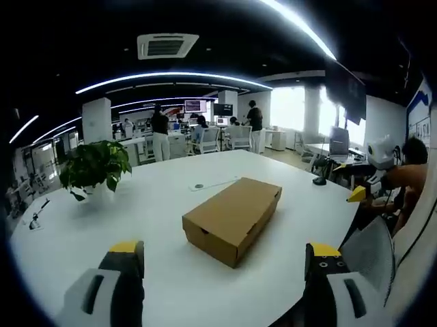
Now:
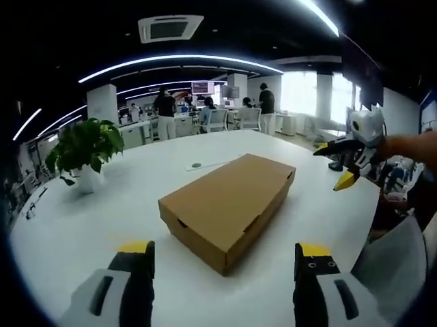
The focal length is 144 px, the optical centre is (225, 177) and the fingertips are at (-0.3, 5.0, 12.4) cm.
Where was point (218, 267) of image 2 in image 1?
[229, 261]
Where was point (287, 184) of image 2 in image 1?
[275, 200]
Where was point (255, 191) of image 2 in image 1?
[251, 207]
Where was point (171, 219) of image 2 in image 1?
[193, 229]
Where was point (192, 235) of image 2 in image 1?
[212, 239]
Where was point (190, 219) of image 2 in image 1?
[210, 228]
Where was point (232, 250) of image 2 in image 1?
[240, 246]
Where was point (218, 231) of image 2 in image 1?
[230, 234]
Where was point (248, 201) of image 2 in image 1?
[247, 214]
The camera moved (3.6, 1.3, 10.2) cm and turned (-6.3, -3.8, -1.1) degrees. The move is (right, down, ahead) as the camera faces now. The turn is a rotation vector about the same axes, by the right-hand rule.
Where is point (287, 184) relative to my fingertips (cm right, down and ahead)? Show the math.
In image 1: (275, 200)
Lens distortion: small
Without the rotation = (275, 200) rotated by (6.3, 3.8, 1.1) degrees = (285, 185)
Disparity in x = 285 - 287 = -2 px, too small to triangulate
Depth by eye ≈ 31.6 cm
Right of the camera ≈ 14.7 cm
Down from the camera ≈ 1.5 cm
From the fingertips = (right, down, depth) - fingertips = (14.7, 1.5, 31.6) - (-0.3, 5.0, 12.4) = (15.0, -3.5, 19.2) cm
Between the fingers? no
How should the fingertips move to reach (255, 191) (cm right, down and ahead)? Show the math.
In image 1: (251, 207)
Lens distortion: small
Without the rotation = (251, 207) rotated by (6.3, 3.8, 1.1) degrees = (260, 192)
Disparity in x = 260 - 255 = 5 px, too small to triangulate
Depth by eye ≈ 25.7 cm
Right of the camera = (x - centre x) × depth / focal length = (255 - 225) × 25.7 / 144 = 5.4 cm
Down from the camera = (y - centre y) × depth / focal length = (191 - 177) × 25.7 / 144 = 2.5 cm
From the fingertips = (right, down, depth) - fingertips = (5.4, 2.5, 25.7) - (-0.3, 5.0, 12.4) = (5.7, -2.5, 13.3) cm
Between the fingers? no
